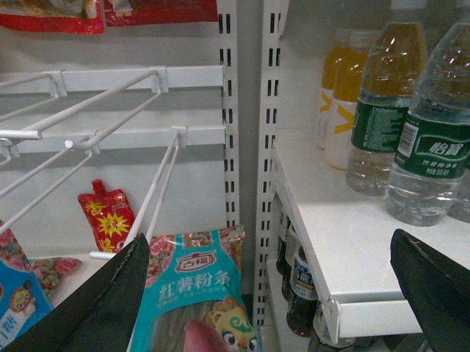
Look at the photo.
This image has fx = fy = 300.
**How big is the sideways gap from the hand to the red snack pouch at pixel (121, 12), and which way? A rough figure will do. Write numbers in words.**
Left: sixteen centimetres

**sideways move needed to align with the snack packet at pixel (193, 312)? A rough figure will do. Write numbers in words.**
Left: eight centimetres

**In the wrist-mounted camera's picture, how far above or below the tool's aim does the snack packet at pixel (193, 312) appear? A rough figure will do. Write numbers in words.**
Down: thirty-three centimetres

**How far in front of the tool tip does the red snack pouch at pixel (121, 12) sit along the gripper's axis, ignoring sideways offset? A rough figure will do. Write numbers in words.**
Thirty-seven centimetres

